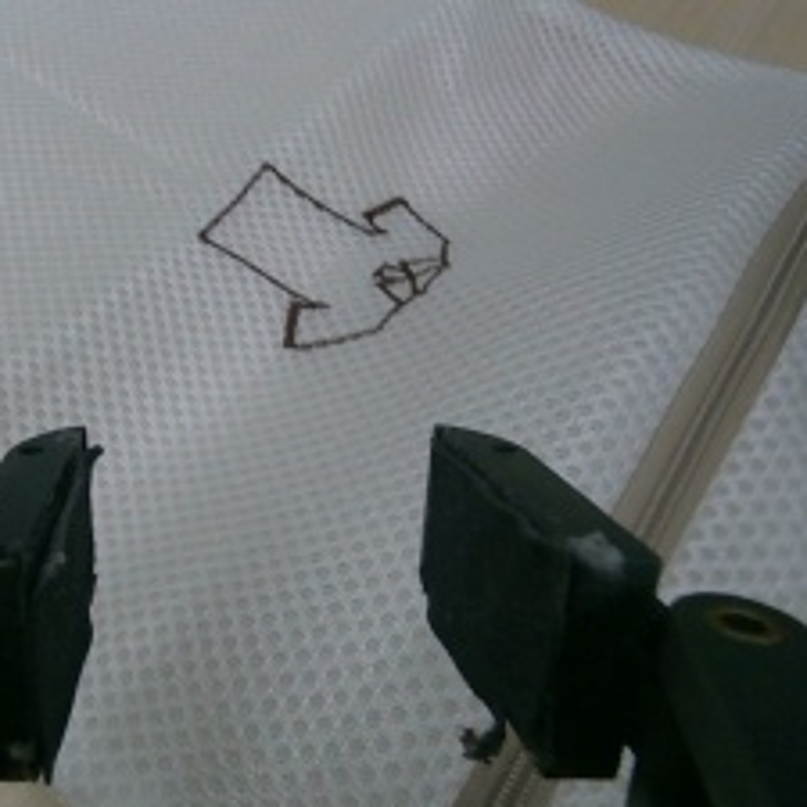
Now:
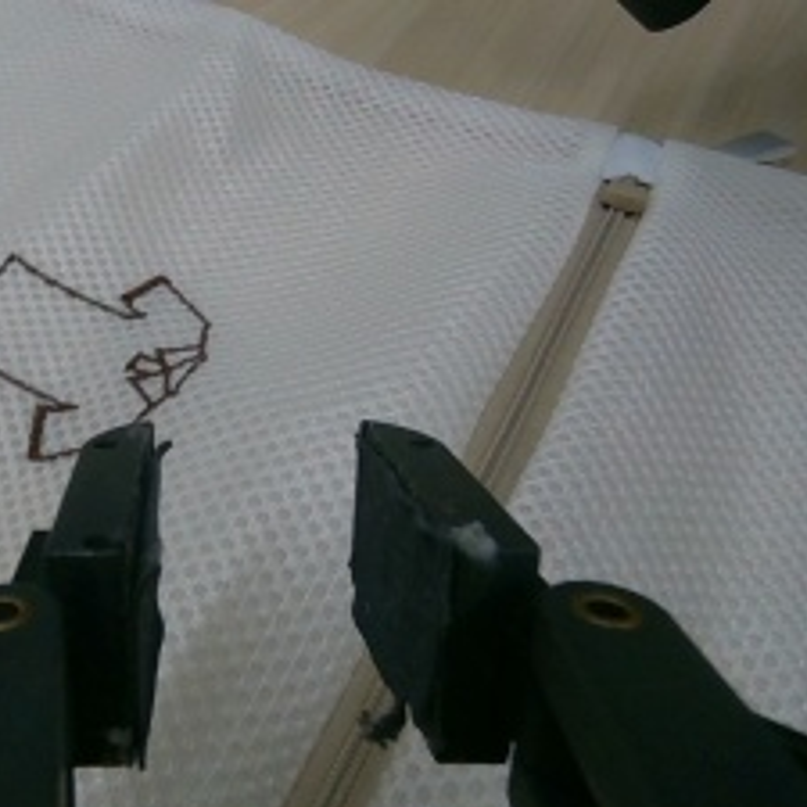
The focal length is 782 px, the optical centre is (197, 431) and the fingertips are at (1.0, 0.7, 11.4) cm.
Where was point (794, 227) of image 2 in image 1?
out of view
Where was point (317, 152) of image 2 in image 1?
[547, 91]
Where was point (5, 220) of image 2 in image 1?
[261, 130]
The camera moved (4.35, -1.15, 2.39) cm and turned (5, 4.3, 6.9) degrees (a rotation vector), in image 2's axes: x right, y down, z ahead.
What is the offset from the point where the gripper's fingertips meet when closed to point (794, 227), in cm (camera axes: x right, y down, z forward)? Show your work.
Same point in image 1: out of view, so can't triangulate
Depth ≈ 20.9 cm
Right of the camera ≈ 16.2 cm
Down from the camera ≈ -5.5 cm
From the fingertips = (right, down, depth) - fingertips = (16.2, -5.5, 20.9) - (1.0, 0.7, 11.4) = (15.2, -6.2, 9.5) cm
Would closing now pinch that exact spot? no
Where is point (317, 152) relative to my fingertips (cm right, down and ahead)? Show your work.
Same point in image 1: (547, 91)
Lens distortion: small
With the camera's turn undone = (547, 91) rotated by (-5, -4.3, -6.9) degrees = (432, 144)
Disparity in x = 432 - 317 = 115 px
Pixels from centre = 432 - 197 = 235 px
Depth = (focal length × move right - pixels from centre × move ahead) / disparity = (782 × 4.35 - 235 × 2.39) / 115 = (3401.7 - 561.65) / 115 = 2840.05 / 115 = 24.7 cm
Right of the camera = (x - centre x) × depth / focal length = (317 - 197) × 24.7 / 782 = 3.8 cm
Down from the camera = (y - centre y) × depth / focal length = (152 - 431) × 24.7 / 782 = -8.8 cm
From the fingertips = (right, down, depth) - fingertips = (3.8, -8.8, 24.7) - (1.0, 0.7, 11.4) = (2.8, -9.5, 13.3) cm
Would closing now pinch that exact spot? no
